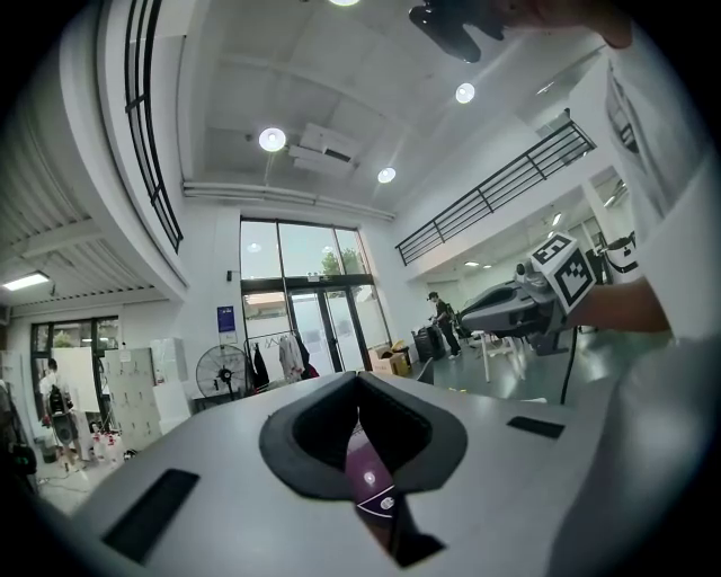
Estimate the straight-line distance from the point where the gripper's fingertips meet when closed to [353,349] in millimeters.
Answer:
4130

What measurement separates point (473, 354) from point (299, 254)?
475.5 centimetres

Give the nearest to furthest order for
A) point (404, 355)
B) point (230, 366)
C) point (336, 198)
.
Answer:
1. point (230, 366)
2. point (404, 355)
3. point (336, 198)

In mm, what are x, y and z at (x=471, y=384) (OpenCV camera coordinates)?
(1687, 1396, 2014)

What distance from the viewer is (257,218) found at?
3837 mm

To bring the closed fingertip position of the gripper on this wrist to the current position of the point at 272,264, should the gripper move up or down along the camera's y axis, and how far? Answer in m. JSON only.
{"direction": "up", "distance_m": 0.630}

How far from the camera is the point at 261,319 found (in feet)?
10.293

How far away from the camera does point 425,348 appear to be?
3.997 m

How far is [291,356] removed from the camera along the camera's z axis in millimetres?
2708

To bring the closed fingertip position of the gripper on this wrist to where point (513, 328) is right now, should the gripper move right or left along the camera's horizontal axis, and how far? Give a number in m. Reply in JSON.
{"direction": "right", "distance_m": 0.193}

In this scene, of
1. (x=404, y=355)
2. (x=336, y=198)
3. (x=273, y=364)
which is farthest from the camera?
(x=336, y=198)

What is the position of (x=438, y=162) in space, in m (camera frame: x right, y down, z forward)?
(2.585, -3.953, 4.280)

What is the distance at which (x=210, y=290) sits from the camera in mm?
2559

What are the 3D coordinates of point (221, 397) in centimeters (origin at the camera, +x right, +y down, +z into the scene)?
(-205.0, 165.0, 193.3)

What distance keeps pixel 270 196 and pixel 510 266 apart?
7975 mm

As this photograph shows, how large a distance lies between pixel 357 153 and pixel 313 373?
531.4 centimetres

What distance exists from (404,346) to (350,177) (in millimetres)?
5009

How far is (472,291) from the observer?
19.981 feet

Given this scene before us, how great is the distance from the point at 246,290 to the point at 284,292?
0.806 metres

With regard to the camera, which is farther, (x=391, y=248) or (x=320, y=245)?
(x=391, y=248)

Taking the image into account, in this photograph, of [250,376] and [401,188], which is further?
[401,188]

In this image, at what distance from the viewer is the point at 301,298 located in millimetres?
3783

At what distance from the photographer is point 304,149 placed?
311.9cm

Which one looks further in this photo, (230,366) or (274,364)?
(274,364)

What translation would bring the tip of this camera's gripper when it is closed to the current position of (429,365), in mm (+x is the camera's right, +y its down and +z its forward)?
(610, 586, 1180)

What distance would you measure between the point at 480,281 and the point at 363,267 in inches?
187.18

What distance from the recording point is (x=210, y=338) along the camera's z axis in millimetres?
2301
